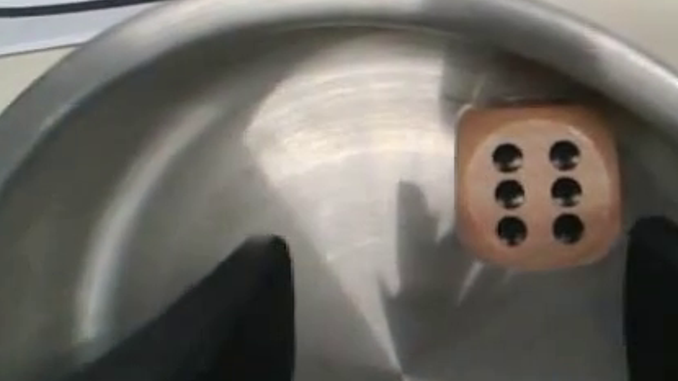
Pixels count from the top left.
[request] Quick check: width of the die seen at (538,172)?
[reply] 2.8 centimetres
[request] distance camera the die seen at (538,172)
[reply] 14.1 centimetres
